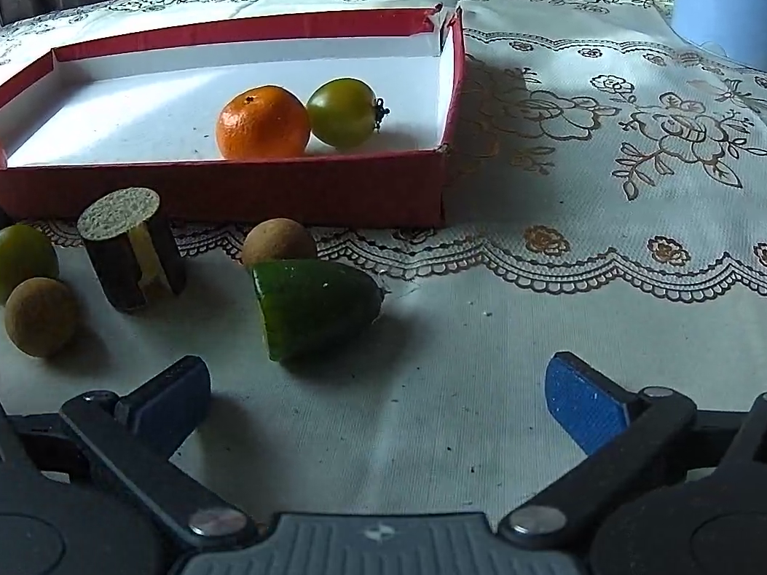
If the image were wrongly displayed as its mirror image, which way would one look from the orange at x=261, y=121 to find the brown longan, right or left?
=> right
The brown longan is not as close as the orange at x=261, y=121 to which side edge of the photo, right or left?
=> right
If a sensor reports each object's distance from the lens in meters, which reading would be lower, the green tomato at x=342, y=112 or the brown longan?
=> the brown longan
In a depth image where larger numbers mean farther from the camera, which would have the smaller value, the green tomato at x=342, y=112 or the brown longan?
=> the brown longan
